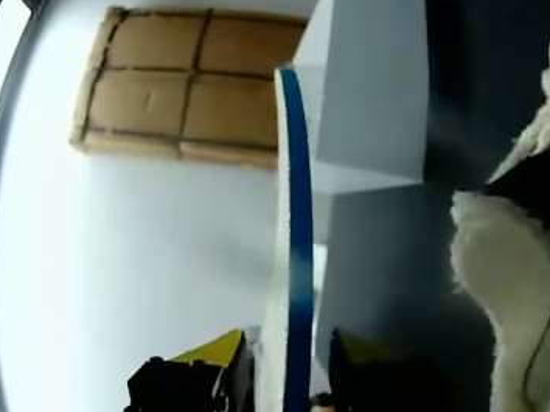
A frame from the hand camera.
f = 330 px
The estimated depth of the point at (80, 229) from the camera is 1.49 m.
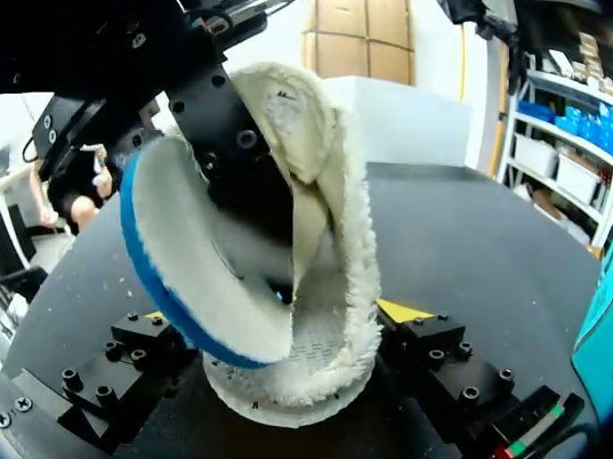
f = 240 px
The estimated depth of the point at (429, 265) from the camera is 0.17 m.
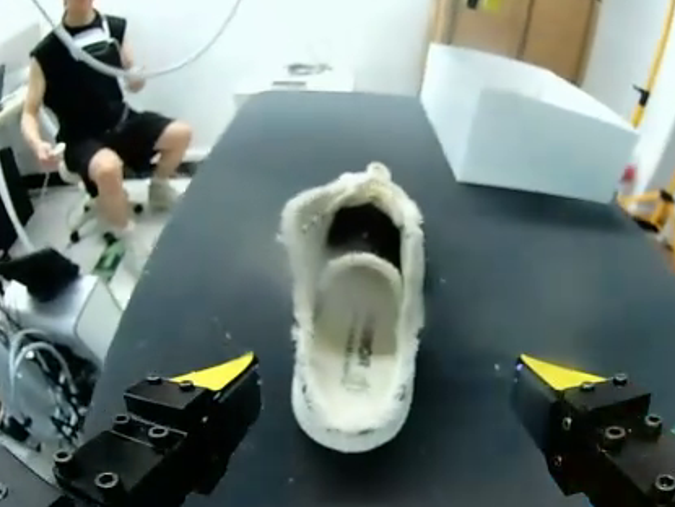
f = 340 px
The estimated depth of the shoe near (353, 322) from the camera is 0.24 m.
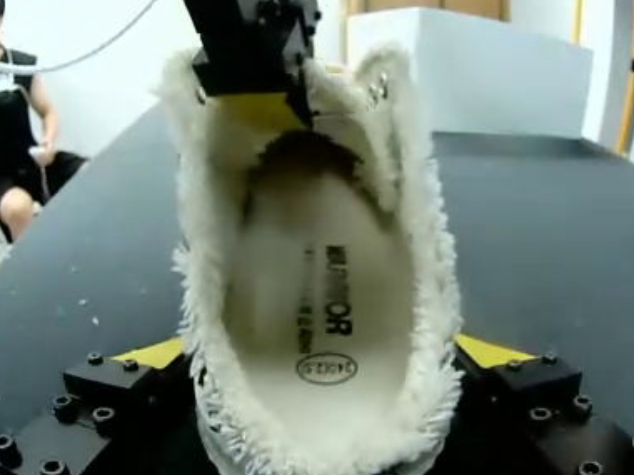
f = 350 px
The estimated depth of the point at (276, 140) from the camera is 0.17 m.
